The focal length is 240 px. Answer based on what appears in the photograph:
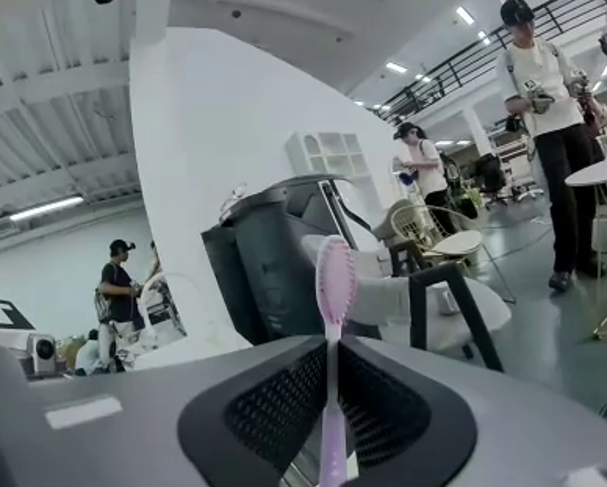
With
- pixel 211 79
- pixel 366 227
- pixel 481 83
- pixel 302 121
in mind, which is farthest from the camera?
pixel 481 83

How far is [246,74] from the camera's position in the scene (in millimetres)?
2468

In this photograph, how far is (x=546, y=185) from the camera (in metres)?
0.868

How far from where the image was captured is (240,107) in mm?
2345

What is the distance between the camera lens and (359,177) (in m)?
2.830

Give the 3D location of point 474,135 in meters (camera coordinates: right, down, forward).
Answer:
(3.350, -2.119, 3.642)

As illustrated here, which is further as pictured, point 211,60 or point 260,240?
point 211,60

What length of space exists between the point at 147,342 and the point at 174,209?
0.841 meters

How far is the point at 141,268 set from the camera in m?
3.719

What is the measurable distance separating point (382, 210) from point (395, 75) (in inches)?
213.43

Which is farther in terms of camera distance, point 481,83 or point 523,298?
point 481,83

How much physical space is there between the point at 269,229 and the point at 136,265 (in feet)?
12.502

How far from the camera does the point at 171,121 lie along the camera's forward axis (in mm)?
1211

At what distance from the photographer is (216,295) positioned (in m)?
1.236

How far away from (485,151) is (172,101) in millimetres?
4983

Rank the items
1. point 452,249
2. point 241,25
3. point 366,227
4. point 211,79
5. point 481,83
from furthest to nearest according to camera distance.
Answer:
1. point 241,25
2. point 481,83
3. point 211,79
4. point 366,227
5. point 452,249

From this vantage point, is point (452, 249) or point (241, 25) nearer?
point (452, 249)

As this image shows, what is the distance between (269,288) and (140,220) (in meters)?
3.917

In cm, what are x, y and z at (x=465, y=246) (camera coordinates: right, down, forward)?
(79.0, 2.7, 100.0)

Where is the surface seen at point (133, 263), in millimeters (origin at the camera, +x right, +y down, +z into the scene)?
(-2887, 381, 3677)

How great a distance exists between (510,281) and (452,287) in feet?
4.524

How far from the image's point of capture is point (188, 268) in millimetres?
1204

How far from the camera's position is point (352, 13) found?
3.911m
